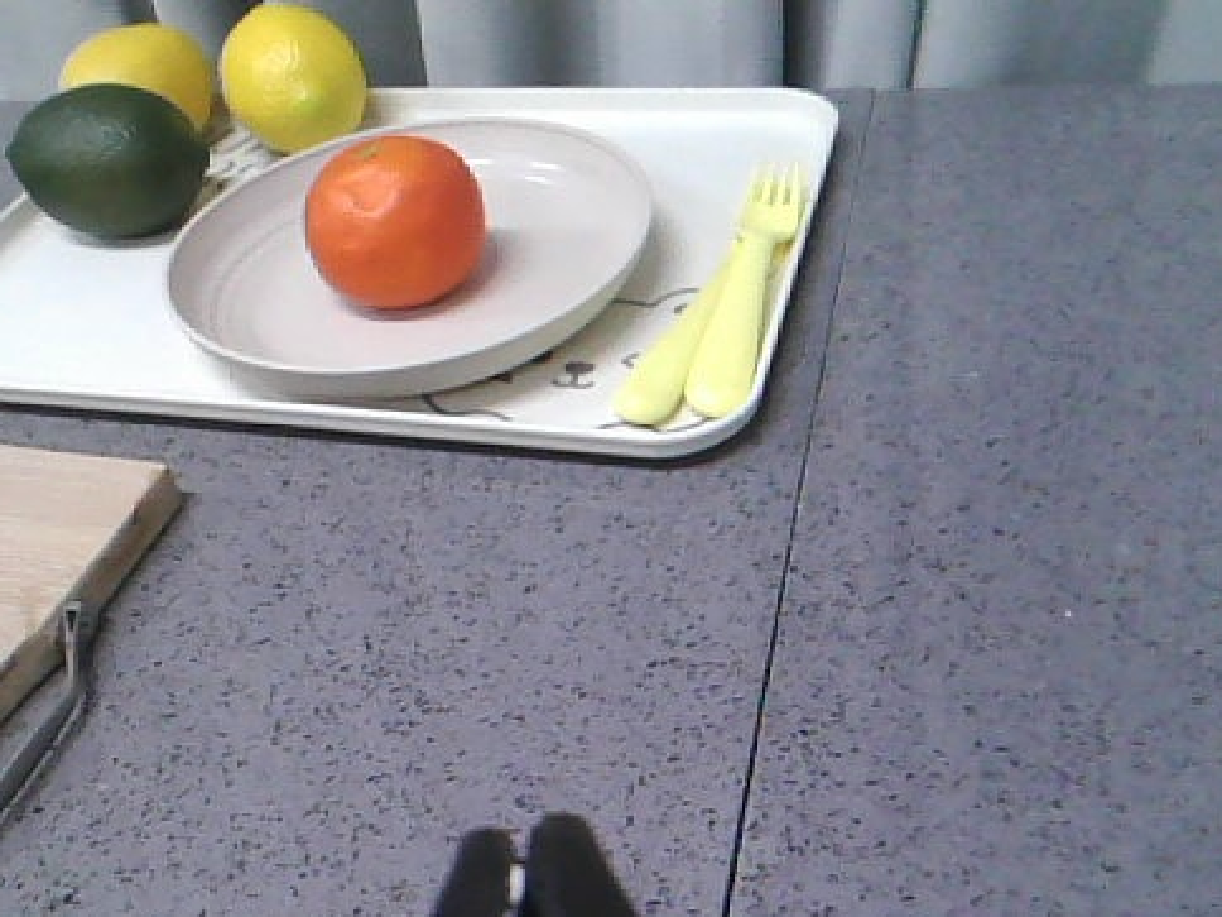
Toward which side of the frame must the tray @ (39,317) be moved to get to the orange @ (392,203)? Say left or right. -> right
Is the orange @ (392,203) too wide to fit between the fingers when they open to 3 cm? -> yes
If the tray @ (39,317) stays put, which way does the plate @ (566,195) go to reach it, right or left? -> left
